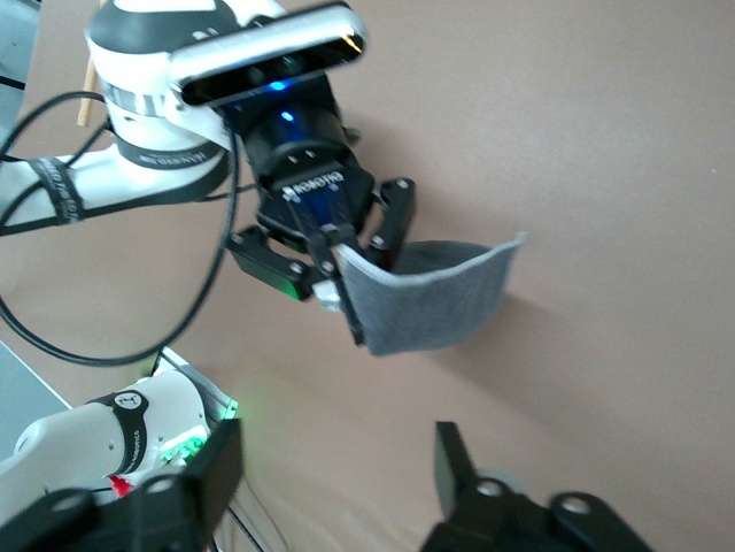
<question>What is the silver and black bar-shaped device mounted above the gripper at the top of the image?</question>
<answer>It appears to be a camera.</answer>
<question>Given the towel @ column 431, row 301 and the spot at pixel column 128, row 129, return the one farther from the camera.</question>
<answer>That's the spot at pixel column 128, row 129.</answer>
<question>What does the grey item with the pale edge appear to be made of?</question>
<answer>Soft fabric</answer>
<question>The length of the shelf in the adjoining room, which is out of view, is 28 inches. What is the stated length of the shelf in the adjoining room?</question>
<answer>28 inches</answer>
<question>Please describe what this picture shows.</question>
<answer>A white and black robotic arm holds a grey cloth in its gripper above a plain tan surface, with part of another white robotic arm and dark gripper jaws visible at the bottom.</answer>
